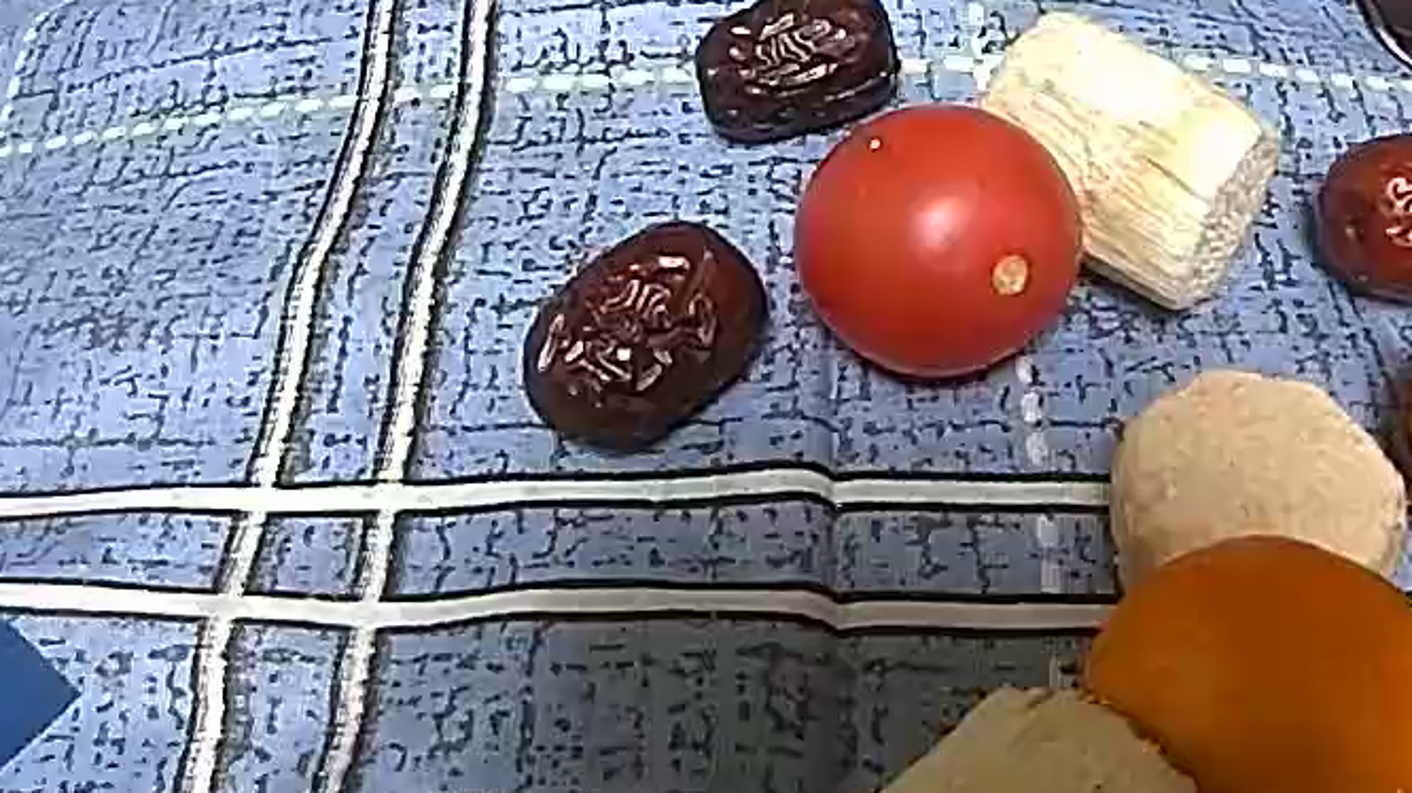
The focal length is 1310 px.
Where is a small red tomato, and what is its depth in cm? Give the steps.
Pixel: (938, 236)
Endpoints: (840, 337), (1036, 141)
Size in pixels = √((1036 - 840)² + (337 - 141)²) = 277 px
Real size ≈ 2.9 cm
Depth = focal length × real size / size in pixels = 1310 × 2.9 / 277 = 13.7 cm
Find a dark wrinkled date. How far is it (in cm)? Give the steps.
Pixel: (654, 331)
Endpoints: (541, 417), (743, 255)
Size in pixels = √((743 - 541)² + (417 - 255)²) = 259 px
Real size ≈ 2.7 cm
Depth = focal length × real size / size in pixels = 1310 × 2.7 / 259 = 13.7 cm
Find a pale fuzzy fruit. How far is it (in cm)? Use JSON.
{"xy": [1232, 454], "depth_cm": 12.0}
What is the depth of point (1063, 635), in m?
0.13
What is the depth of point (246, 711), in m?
0.12
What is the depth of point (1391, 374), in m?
0.15
